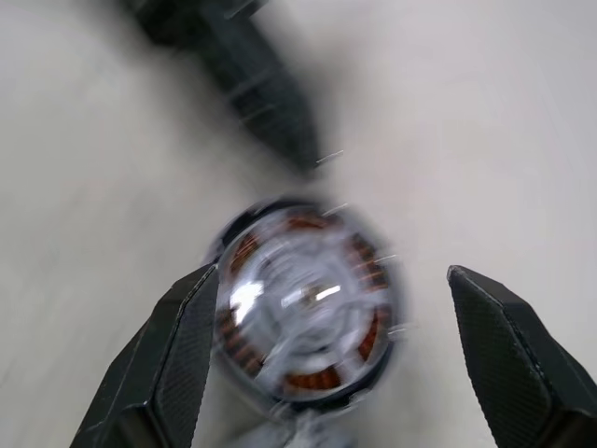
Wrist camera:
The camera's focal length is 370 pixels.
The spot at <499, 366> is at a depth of 3.0 inches.
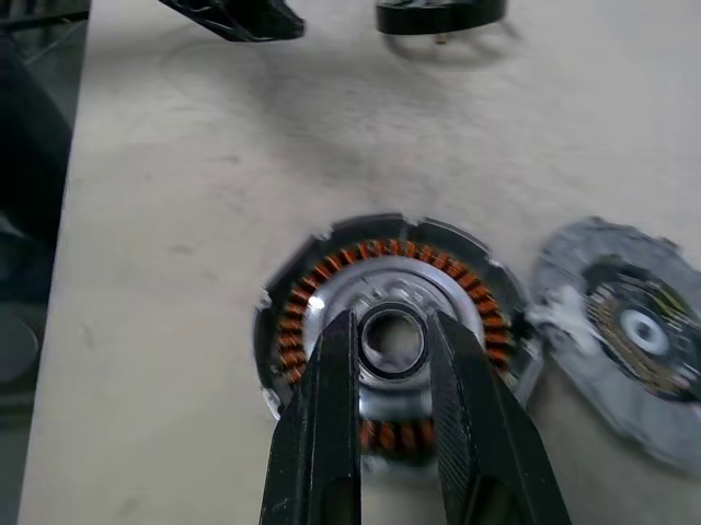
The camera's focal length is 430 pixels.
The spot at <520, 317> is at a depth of 5.6 inches.
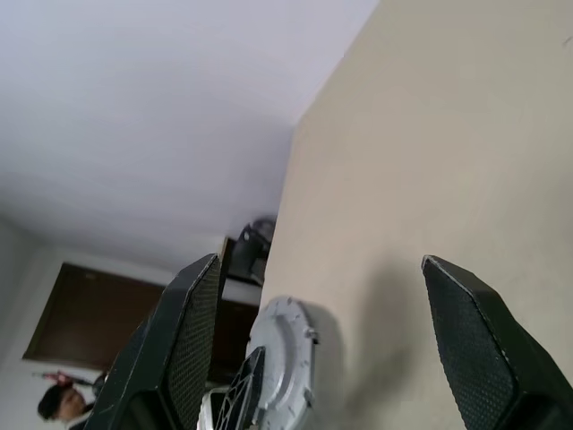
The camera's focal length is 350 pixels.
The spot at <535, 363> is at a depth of 2.5 inches.
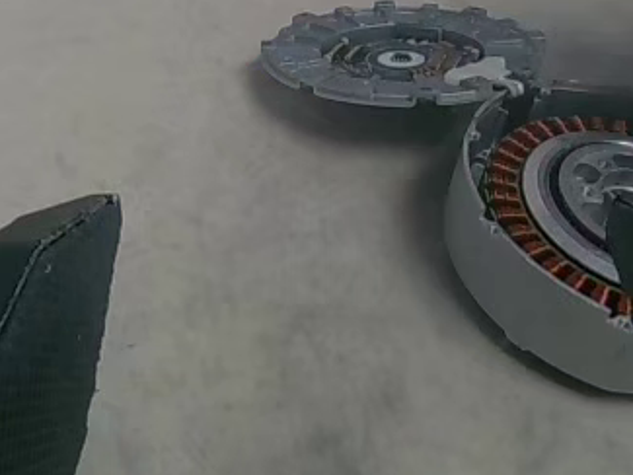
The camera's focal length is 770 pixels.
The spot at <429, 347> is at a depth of 6.6 inches.
